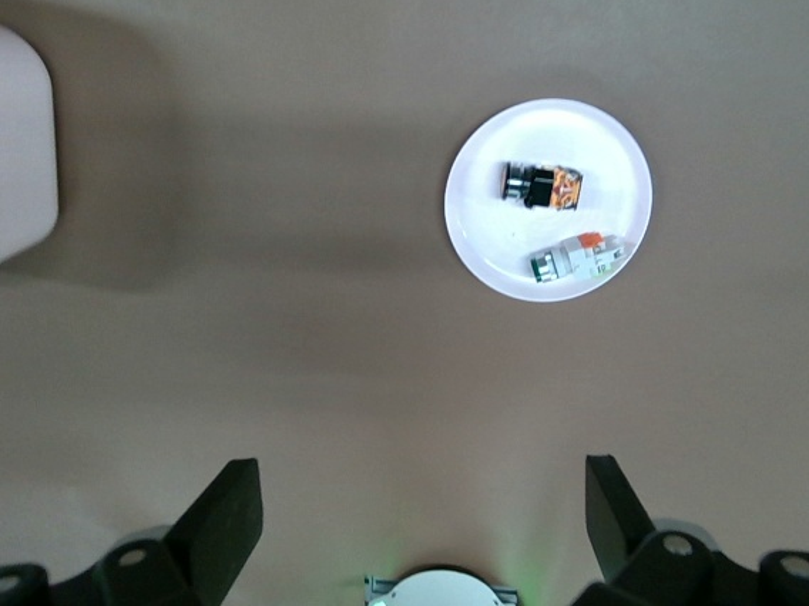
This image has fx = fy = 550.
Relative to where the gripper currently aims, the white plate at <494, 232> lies 0.048 m to the right and 0.050 m up.
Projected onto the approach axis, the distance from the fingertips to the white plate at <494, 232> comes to 0.363 m.
